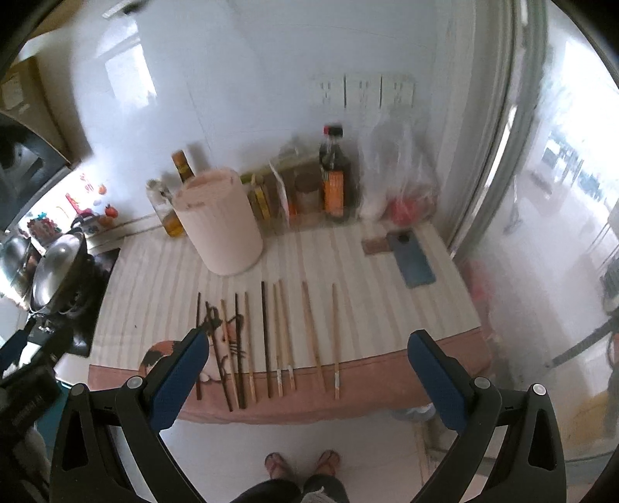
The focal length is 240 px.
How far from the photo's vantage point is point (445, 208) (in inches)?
23.31

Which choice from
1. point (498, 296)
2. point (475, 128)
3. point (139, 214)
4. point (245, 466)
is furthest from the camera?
point (245, 466)

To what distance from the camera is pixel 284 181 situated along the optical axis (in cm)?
55.3

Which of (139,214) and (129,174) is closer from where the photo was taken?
(129,174)

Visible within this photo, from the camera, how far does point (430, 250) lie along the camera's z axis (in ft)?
1.77

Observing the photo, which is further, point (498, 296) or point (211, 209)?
point (498, 296)

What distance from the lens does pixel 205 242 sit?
1.517 ft

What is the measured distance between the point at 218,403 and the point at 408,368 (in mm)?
367

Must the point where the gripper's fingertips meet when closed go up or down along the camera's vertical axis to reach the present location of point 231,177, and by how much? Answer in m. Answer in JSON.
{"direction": "up", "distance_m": 0.212}

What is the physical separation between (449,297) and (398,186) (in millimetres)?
284

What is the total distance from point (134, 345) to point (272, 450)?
88.7 centimetres

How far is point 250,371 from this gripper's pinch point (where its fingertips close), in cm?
33.9

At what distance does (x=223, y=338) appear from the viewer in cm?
45.2

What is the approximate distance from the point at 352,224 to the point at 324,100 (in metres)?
0.33

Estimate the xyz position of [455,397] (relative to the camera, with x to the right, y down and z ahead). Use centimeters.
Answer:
(5.2, 4.7, 6.4)

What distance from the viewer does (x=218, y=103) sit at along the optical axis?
438 millimetres

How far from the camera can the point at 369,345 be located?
0.42 metres

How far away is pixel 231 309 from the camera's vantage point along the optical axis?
0.49m

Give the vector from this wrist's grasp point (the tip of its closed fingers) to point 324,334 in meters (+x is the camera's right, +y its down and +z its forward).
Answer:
(0.028, 0.093, 0.316)

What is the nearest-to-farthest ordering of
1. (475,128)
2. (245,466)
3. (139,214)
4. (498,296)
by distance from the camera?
1. (475,128)
2. (498,296)
3. (139,214)
4. (245,466)

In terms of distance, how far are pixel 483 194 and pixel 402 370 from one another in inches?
18.88

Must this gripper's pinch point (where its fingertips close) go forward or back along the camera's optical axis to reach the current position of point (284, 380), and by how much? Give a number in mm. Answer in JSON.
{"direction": "forward", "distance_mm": 270}

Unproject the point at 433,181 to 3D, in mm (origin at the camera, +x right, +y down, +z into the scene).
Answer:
(327, -224, 537)

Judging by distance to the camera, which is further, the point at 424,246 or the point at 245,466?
the point at 245,466

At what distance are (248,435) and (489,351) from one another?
112.6 cm

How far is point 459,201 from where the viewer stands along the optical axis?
0.56m

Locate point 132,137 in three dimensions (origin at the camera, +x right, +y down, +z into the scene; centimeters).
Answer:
(-48.2, -35.3, 44.0)
